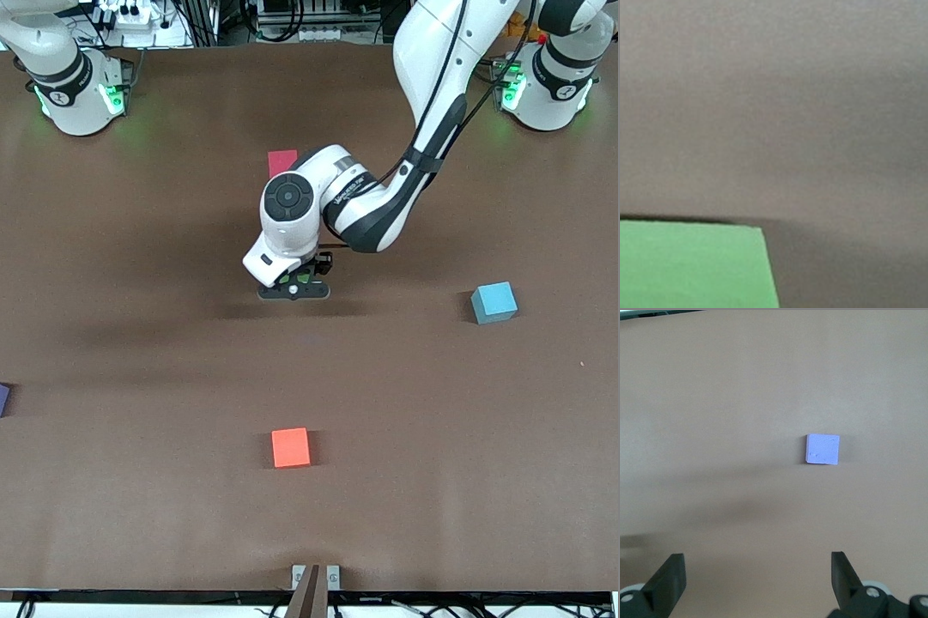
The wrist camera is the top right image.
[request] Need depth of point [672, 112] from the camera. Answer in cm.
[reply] 15.7
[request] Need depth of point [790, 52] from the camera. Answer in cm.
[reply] 15.9
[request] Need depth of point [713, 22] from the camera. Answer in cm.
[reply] 15.4
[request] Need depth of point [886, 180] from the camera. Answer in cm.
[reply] 17.1
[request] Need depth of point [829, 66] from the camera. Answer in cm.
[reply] 16.2
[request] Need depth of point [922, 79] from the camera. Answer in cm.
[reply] 16.7
